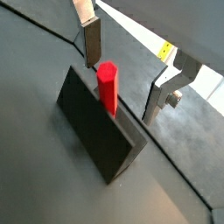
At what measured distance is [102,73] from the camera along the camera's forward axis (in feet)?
0.464

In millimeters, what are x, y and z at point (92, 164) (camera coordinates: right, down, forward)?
(-21, 47, 166)

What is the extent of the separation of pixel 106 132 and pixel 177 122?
0.288 metres

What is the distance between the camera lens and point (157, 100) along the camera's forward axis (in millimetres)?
105

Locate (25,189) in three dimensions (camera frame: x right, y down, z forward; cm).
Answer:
(-6.4, 4.4, 10.4)

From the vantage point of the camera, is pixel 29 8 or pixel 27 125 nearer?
pixel 27 125

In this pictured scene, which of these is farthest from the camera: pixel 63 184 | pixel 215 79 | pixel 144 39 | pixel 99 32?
pixel 144 39

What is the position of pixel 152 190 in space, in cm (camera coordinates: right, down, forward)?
(6.7, 9.0, 21.0)

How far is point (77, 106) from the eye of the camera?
0.600 feet

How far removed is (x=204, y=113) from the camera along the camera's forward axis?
1.273 feet

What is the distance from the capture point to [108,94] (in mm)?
154

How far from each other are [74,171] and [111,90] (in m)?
0.075

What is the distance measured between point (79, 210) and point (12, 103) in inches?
4.46

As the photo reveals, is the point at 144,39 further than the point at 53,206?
Yes

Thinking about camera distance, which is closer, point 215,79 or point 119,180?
point 119,180

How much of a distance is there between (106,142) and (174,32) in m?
0.115

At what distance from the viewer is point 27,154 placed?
0.403 ft

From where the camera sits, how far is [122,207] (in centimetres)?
15.0

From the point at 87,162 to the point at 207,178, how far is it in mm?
309

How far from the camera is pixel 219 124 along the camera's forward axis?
373mm

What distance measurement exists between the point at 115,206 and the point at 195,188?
259 mm

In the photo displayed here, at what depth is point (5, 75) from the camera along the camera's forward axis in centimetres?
17.3

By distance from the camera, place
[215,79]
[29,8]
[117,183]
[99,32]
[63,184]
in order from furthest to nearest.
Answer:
[215,79] → [29,8] → [117,183] → [99,32] → [63,184]
